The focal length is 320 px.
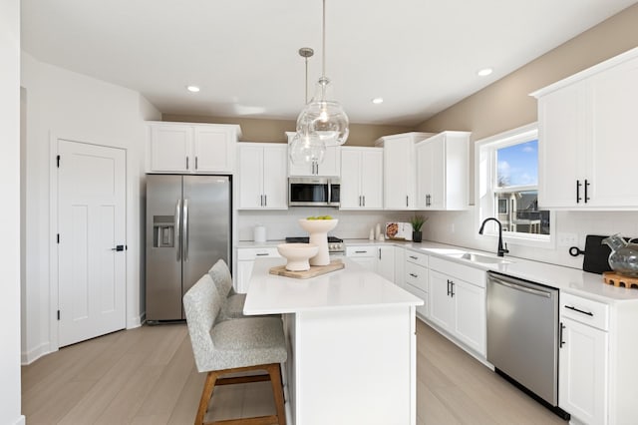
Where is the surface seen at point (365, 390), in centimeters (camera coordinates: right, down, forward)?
(25, 97, 173)

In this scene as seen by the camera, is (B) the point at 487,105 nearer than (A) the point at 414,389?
No

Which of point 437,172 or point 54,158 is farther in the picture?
point 437,172

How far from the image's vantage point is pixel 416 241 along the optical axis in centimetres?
470

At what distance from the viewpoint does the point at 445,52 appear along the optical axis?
9.22 feet

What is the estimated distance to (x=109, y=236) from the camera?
3.55 meters

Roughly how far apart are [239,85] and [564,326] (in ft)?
11.9

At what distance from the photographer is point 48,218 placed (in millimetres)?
3078

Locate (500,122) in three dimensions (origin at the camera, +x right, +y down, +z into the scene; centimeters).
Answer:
(192, -95, 334)

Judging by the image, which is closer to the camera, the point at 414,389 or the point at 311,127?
the point at 414,389

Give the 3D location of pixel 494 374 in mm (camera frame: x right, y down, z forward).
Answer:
(1478, 1361, 2656)

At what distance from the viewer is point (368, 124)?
5.20 m

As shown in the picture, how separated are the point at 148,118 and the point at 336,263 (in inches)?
128

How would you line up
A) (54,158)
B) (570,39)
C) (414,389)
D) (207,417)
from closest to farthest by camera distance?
(414,389)
(207,417)
(570,39)
(54,158)

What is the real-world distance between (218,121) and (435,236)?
363 cm

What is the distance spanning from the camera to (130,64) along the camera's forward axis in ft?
10.1

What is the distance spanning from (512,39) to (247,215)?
3774 millimetres

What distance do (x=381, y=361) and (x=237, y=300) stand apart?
4.44 ft

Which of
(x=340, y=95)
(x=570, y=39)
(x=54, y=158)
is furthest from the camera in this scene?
(x=340, y=95)

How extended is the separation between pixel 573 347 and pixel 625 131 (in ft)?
4.45

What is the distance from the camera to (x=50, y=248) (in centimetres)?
310

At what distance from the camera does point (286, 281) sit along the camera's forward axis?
6.72 feet

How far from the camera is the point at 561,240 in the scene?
2.65 m
